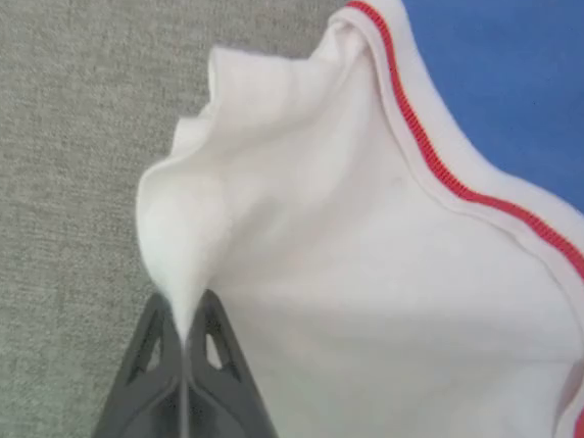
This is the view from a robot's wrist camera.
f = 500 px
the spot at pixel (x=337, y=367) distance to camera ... 123 millimeters
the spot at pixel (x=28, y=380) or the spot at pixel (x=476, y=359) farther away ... The spot at pixel (x=476, y=359)
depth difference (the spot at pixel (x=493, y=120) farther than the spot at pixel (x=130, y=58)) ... 25 millimeters
